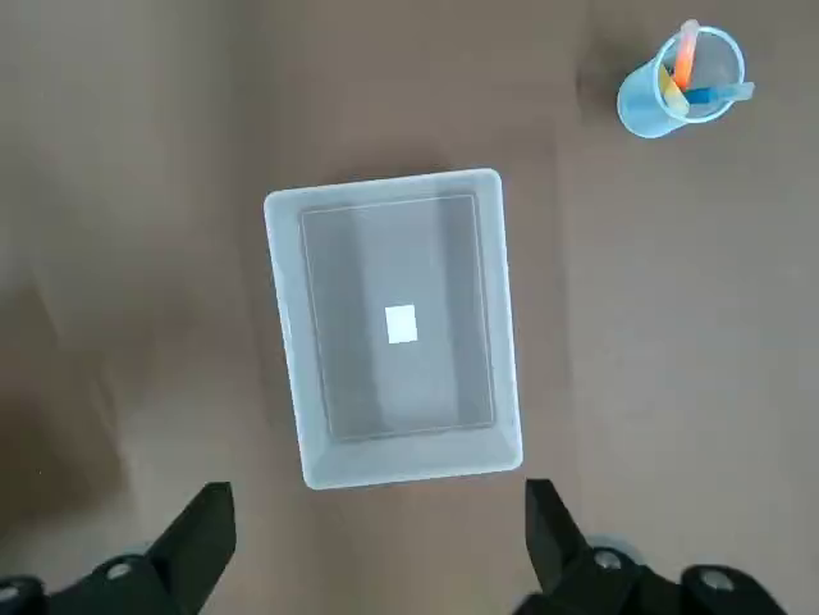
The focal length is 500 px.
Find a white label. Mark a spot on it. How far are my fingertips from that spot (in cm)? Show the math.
Where the fingertips would meet: at (384, 483), depth ≈ 15.6 cm
White label: at (402, 329), depth ≈ 61.9 cm
Forward = object depth − fingertip depth = 61.9 − 15.6 = 46.3 cm
Right of the fingertips ≈ -0.2 cm
Down from the fingertips ≈ -3.0 cm
Straight-line distance = √(forward² + right² + down²) = √(46.3² + (-0.2)² + (-3.0)²) = 46.4 cm
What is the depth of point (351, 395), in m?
0.63
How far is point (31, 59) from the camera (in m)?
0.57
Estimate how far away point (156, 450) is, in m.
0.64
